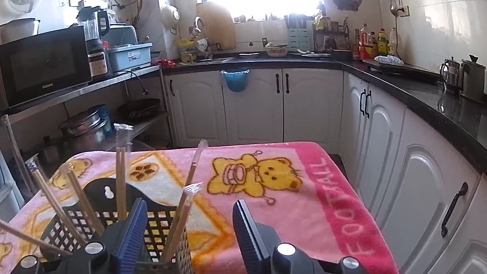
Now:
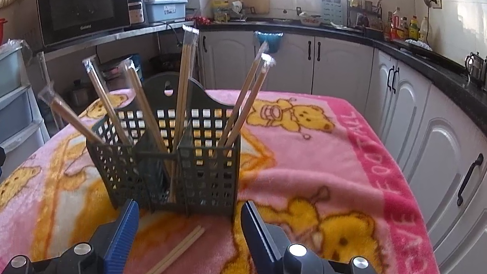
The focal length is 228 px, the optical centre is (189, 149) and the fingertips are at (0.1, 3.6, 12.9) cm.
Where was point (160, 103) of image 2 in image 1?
[104, 206]
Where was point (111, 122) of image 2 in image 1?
[62, 221]
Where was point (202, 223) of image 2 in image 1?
out of view
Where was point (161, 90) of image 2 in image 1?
[102, 193]
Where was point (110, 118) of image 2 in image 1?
[61, 218]
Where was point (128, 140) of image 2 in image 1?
[81, 236]
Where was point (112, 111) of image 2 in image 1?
[61, 211]
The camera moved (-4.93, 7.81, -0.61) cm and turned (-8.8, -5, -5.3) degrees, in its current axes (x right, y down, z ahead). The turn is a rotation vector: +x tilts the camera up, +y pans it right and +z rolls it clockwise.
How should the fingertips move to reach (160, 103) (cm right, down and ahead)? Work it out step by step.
Match in image 1: (104, 206)
Lens distortion: too large to triangulate
Estimated depth ≈ 28.5 cm
Right of the camera = (x − centre x) × depth ÷ focal length = (160 − 189) × 28.5 ÷ 228 = -3.6 cm
Down from the camera = (y − centre y) × depth ÷ focal length = (103 − 149) × 28.5 ÷ 228 = -5.8 cm
Offset = (right, down, depth) − fingertips = (-3.6, -5.8, 28.5) − (0.1, 3.6, 12.9) = (-3.7, -9.4, 15.6) cm
Between the fingers? no
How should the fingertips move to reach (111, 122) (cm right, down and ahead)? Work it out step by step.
Match in image 1: (62, 221)
Lens distortion: too large to triangulate
Estimated depth ≈ 29.7 cm
Right of the camera ≈ -10.7 cm
Down from the camera ≈ -3.7 cm
Offset = (right, down, depth) − fingertips = (-10.7, -3.7, 29.7) − (0.1, 3.6, 12.9) = (-10.8, -7.3, 16.8) cm
Between the fingers? no
